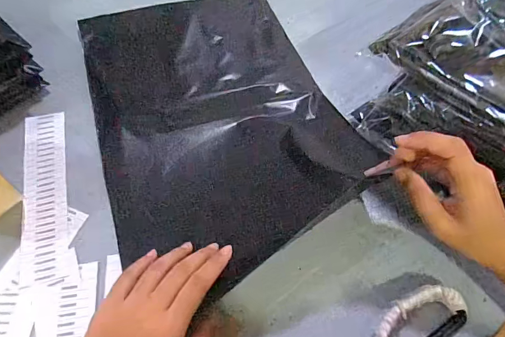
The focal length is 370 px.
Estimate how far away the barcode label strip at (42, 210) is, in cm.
39.9
